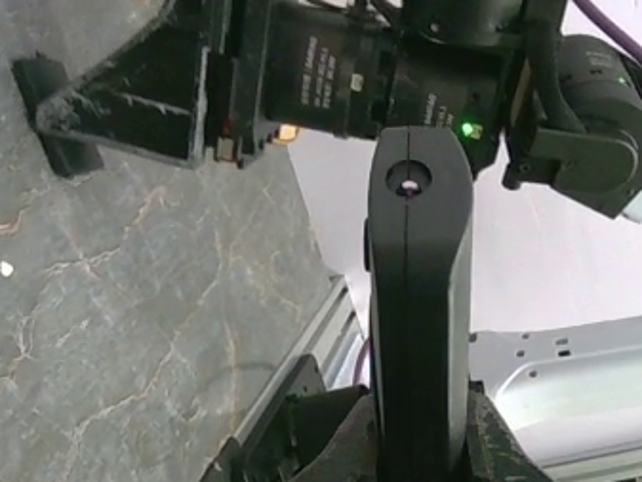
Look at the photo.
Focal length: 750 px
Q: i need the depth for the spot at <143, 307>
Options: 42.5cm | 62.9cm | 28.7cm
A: 42.5cm
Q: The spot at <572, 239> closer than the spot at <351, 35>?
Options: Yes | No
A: No
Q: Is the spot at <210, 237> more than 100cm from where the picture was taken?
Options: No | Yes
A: No
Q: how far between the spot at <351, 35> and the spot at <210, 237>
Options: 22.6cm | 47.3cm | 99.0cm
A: 22.6cm
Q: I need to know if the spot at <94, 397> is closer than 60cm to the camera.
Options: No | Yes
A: Yes
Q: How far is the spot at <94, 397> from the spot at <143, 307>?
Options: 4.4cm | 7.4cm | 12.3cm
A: 7.4cm
